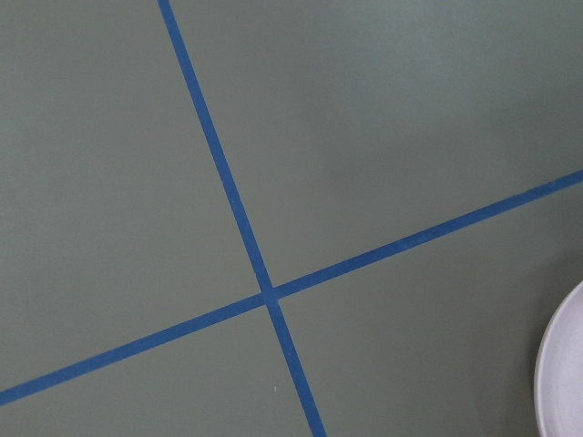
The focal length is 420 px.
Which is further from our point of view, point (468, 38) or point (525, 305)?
point (468, 38)

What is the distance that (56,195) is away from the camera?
1.146 ft

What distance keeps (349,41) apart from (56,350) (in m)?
0.359

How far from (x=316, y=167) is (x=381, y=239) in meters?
0.082

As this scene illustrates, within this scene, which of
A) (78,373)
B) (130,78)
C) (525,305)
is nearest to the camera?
(78,373)

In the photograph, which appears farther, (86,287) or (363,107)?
(363,107)

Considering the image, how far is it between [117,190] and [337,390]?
0.239 metres

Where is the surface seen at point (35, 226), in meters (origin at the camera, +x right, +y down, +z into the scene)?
(-0.209, 0.004, 0.344)

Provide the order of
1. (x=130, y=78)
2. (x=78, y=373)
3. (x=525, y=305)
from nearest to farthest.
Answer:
(x=78, y=373), (x=525, y=305), (x=130, y=78)

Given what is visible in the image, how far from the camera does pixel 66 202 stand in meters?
0.348

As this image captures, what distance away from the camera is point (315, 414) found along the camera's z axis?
1.062ft

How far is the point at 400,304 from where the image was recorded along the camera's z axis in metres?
0.343

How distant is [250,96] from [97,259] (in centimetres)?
18.7

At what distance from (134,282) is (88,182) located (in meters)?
0.093

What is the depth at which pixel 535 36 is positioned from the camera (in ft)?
1.300

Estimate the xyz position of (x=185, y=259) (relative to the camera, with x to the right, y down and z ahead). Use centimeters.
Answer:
(-8.6, 3.2, 34.3)

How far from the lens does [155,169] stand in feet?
1.171

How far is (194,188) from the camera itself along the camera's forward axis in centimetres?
35.5

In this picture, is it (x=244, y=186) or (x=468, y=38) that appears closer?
(x=244, y=186)

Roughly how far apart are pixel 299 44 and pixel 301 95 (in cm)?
5.0

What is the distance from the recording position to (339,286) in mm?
344

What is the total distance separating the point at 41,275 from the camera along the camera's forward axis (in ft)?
1.103

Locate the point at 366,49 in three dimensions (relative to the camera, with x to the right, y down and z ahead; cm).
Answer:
(6.8, -15.7, 38.7)
